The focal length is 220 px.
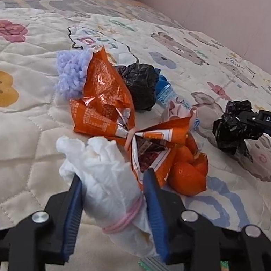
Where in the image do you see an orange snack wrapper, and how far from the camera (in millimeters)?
(103, 95), 209 millimeters

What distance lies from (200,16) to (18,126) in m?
1.850

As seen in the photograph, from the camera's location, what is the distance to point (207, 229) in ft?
0.233

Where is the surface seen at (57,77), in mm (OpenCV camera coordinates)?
(-104, -79, 268)

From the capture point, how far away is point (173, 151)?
8.56 inches

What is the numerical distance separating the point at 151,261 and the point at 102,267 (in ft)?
0.113

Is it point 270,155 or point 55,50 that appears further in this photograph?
point 270,155

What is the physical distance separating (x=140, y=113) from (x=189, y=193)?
0.131 m

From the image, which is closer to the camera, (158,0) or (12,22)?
(12,22)

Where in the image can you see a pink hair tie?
(125, 219)

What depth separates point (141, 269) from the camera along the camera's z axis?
0.130 metres

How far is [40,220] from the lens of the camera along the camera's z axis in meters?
0.072

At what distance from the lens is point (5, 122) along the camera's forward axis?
165mm

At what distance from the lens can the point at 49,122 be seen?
194mm

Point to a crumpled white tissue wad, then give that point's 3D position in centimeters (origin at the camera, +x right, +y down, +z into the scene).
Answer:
[107,176], at (-1.4, 2.1, 10.6)

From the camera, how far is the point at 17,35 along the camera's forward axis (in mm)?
300

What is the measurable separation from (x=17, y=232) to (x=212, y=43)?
1.597m

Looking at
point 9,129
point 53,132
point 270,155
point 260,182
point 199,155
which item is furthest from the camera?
point 270,155

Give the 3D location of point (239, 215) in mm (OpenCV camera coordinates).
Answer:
(123, 94, 218)

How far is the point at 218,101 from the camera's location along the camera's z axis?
0.477m
